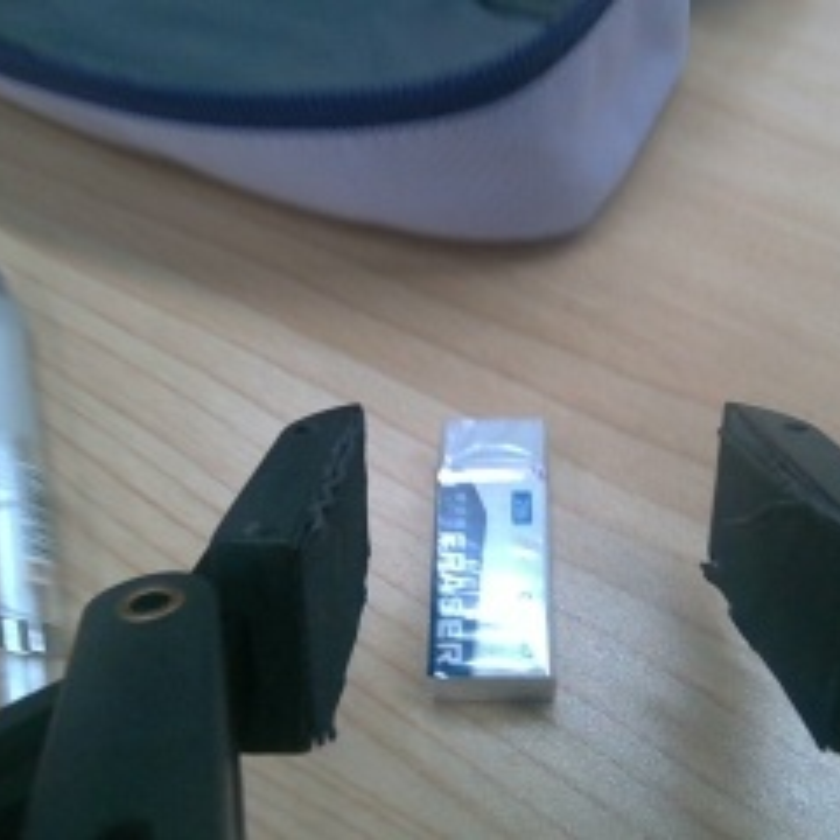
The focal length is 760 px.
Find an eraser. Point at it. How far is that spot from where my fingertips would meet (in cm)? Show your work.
Where the fingertips would meet: at (538, 463), depth ≈ 11.2 cm
Eraser: at (491, 558), depth ≈ 11.2 cm
Forward = object depth - fingertip depth = 11.2 - 11.2 = 0.0 cm
Right of the fingertips ≈ -0.7 cm
Down from the fingertips ≈ 1.4 cm
Straight-line distance = √(forward² + right² + down²) = √(0.0² + (-0.7)² + 1.4²) = 1.6 cm
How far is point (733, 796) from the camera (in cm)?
10.3
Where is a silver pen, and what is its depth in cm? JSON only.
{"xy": [8, 509], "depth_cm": 12.7}
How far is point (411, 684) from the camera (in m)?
0.114
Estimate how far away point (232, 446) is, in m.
0.140
